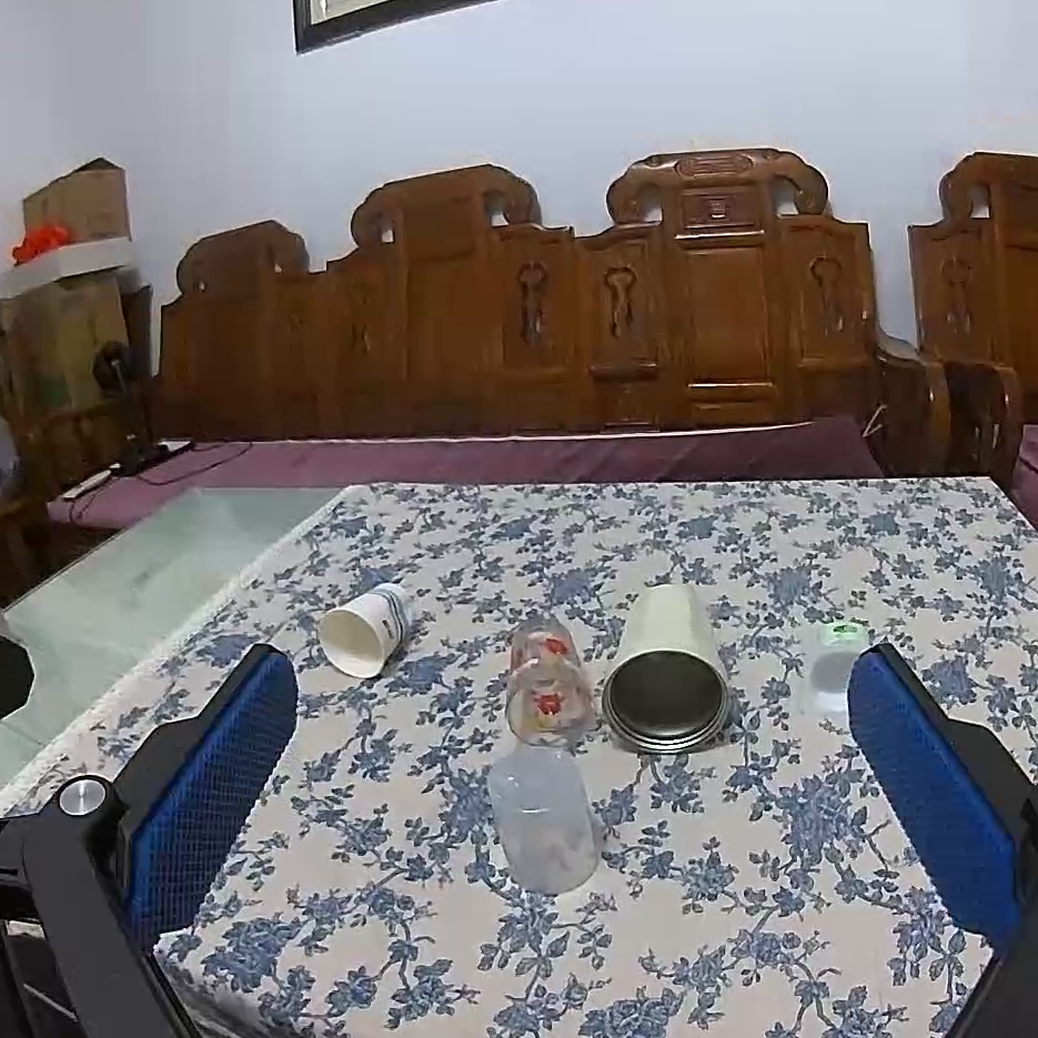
Let's figure out how wide the small white cup seen at [363, 628] is.
Around 6.1 cm, I'd say.
Checking: how far is the small white cup seen at [363, 628] from the floral cloth seen at [757, 969]?
About 42.9 cm, straight-line.
